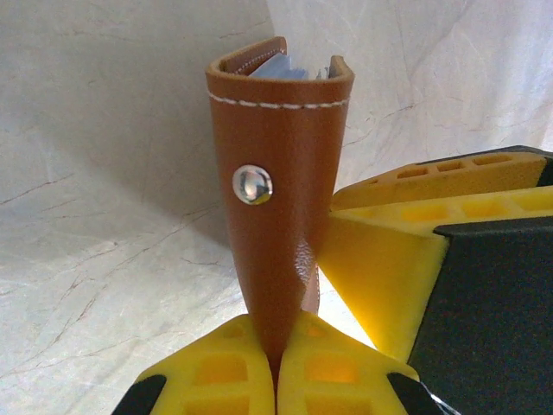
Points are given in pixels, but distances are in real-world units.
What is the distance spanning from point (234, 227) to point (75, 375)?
0.09m

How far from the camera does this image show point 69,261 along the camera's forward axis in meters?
0.10

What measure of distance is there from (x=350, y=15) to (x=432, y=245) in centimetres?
10.1

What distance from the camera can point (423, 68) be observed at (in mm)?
173

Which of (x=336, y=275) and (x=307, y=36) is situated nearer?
(x=336, y=275)

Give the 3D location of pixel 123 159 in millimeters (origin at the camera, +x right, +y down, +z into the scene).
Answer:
(-42, -14, 95)

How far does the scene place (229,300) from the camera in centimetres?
14.7

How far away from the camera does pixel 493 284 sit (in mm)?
65

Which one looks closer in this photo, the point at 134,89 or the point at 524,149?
the point at 134,89

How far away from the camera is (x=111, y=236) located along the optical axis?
0.10 meters

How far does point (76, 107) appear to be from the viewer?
0.271ft

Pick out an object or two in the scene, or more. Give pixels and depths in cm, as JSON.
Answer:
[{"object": "card holder", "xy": [276, 242], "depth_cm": 6.2}, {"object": "metal snap", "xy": [251, 185], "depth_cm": 5.8}]

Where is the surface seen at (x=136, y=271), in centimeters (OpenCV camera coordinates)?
(-4.5, 2.1, 11.2)

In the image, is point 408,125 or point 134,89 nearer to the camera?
point 134,89

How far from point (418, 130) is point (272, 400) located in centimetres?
17.9

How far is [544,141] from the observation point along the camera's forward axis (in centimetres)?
39.7

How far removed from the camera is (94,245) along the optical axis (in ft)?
0.33
